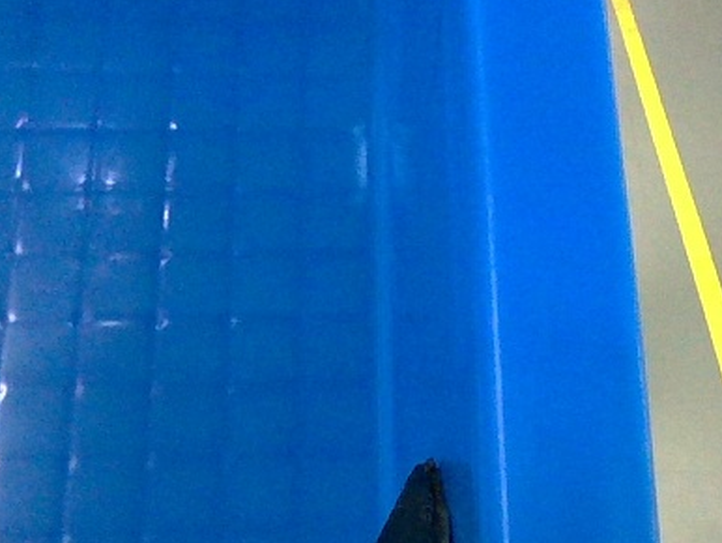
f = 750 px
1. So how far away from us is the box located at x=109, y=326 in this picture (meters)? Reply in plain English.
It's about 0.227m away.
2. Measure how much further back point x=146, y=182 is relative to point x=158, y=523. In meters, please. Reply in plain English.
0.032m more distance.
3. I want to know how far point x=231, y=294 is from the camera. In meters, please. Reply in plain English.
The camera is 0.230m from point x=231, y=294.
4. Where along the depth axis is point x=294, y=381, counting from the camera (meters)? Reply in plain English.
About 0.221m from the camera.
